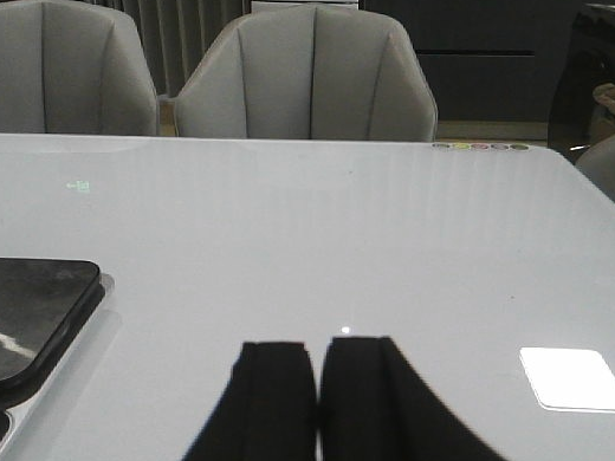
Operator: Guess how far the spot at pixel x=318, y=46 is from the lens.
[a] 391 centimetres
[b] 170 centimetres
[c] 258 centimetres
[d] 113 centimetres
Robot: [d]
Operator: what depth is the spot at pixel x=356, y=53 at
[a] 546 centimetres
[b] 187 centimetres
[c] 320 centimetres
[d] 109 centimetres
Robot: [d]
Operator: Need depth of the spot at pixel x=277, y=136 from the camera.
[a] 116 centimetres
[b] 70 centimetres
Robot: [a]
Operator: Which one is farther, camera-wise: the spot at pixel x=6, y=70 or the spot at pixel x=234, y=188?
[a] the spot at pixel x=234, y=188
[b] the spot at pixel x=6, y=70
Robot: [b]
Operator: How far does the spot at pixel x=490, y=294 lie from the point of view of this shot?
[a] 28 centimetres
[b] 50 centimetres
Robot: [b]
Operator: Find the distance between the spot at pixel x=233, y=125 and the camera.
[a] 56 centimetres
[b] 112 centimetres
Robot: [b]
